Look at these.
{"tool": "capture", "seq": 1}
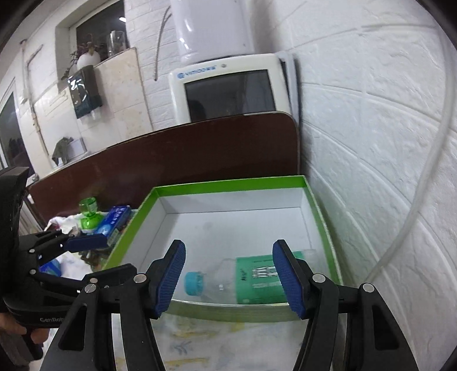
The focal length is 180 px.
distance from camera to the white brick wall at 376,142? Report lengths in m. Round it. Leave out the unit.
0.13
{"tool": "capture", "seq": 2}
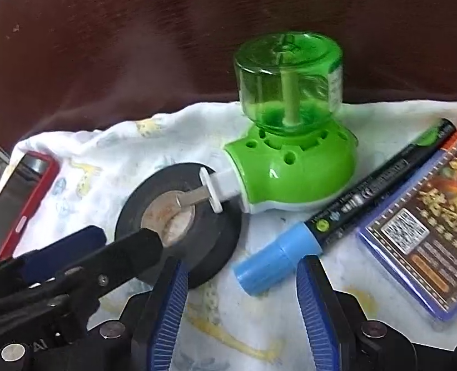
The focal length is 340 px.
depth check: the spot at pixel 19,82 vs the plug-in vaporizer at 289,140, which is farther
spot at pixel 19,82
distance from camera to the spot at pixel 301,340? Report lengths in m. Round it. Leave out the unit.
0.14
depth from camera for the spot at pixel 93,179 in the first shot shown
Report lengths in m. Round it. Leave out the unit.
0.33
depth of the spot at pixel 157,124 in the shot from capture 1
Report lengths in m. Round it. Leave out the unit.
0.79
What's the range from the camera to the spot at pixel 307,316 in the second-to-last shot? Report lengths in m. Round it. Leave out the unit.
0.06
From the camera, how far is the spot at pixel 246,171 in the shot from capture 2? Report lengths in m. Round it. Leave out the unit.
0.15
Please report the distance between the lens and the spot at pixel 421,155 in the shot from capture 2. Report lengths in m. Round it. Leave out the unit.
0.15
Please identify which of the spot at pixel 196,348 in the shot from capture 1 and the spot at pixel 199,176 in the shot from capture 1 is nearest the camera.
spot at pixel 196,348 in the shot from capture 1
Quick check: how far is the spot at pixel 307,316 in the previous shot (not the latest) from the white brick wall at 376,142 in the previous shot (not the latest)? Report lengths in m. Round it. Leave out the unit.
0.17
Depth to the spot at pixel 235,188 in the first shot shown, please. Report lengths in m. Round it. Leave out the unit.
0.31
